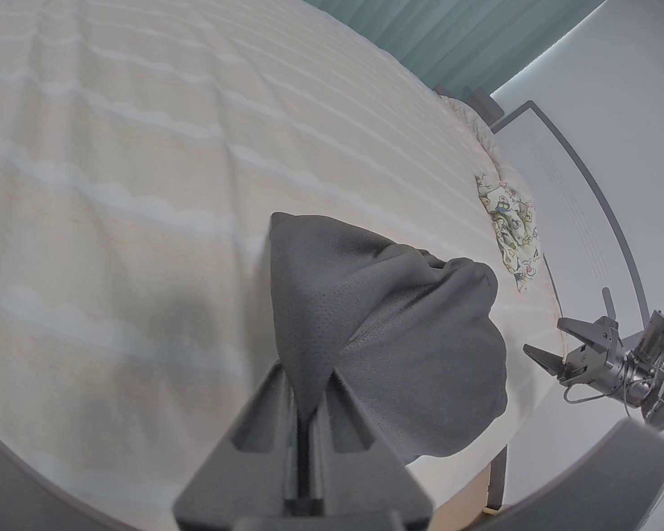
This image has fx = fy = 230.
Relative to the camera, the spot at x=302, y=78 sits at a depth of 27cm.
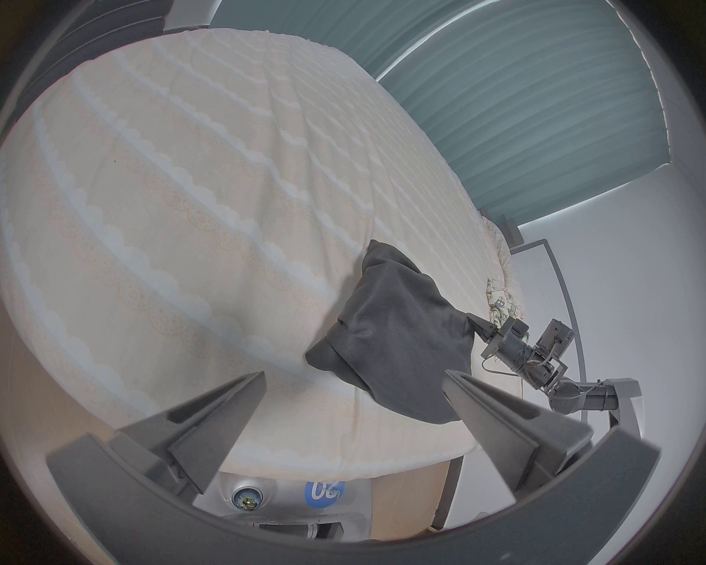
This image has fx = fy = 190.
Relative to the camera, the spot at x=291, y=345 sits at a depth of 15cm.
